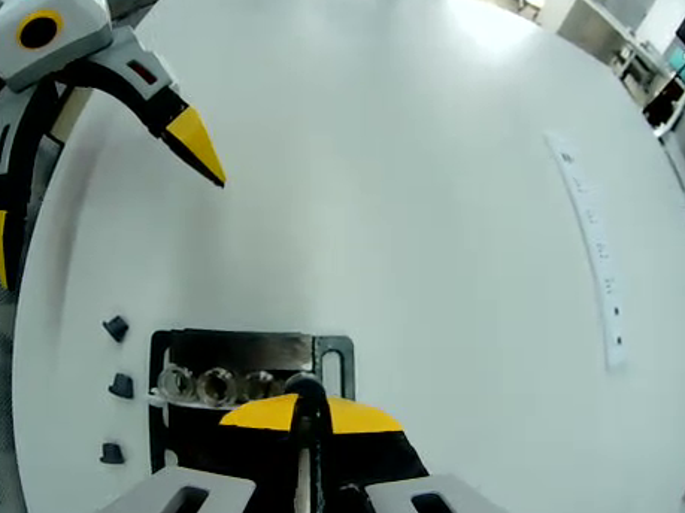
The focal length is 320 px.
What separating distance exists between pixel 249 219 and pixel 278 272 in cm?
4.7

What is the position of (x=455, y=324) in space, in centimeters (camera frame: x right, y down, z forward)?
(8.8, 5.2, 23.0)

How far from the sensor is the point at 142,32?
0.31 m

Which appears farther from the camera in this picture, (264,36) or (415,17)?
(415,17)

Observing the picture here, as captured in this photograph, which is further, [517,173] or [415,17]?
[415,17]

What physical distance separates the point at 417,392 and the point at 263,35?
0.42m

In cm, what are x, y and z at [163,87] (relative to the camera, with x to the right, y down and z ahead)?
(-10.2, -9.9, 14.4)

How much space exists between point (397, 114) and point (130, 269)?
0.28 meters

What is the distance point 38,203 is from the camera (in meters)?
0.21

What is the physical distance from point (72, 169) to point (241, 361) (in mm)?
265

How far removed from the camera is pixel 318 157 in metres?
0.26

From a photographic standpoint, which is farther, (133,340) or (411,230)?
(411,230)

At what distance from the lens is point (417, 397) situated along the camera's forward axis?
207 mm

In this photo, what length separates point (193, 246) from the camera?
21.8 centimetres

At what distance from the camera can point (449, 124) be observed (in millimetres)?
306

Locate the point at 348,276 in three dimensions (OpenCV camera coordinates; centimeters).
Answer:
(0.4, 1.5, 22.9)

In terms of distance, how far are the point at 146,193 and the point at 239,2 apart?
367mm

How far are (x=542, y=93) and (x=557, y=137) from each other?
0.342ft

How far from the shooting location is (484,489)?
0.19m

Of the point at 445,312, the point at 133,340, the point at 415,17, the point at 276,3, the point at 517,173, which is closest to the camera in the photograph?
the point at 133,340

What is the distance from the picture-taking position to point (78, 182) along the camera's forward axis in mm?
218

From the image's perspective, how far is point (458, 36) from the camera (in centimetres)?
39.7

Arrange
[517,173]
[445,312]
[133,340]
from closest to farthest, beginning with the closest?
1. [133,340]
2. [445,312]
3. [517,173]
